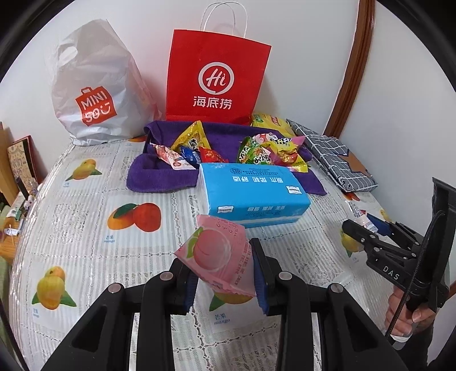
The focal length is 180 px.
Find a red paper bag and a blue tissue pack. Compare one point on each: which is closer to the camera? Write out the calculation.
Red paper bag: at (216, 72), depth ≈ 32.7 cm
Blue tissue pack: at (247, 195), depth ≈ 21.6 cm
Compare the depths: 21.6 < 32.7
Answer: blue tissue pack
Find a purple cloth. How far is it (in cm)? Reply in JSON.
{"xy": [149, 174], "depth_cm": 24.4}
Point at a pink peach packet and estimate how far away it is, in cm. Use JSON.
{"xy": [217, 251], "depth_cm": 9.0}
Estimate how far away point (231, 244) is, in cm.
9.6
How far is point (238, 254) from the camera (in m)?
0.095
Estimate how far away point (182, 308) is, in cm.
6.3
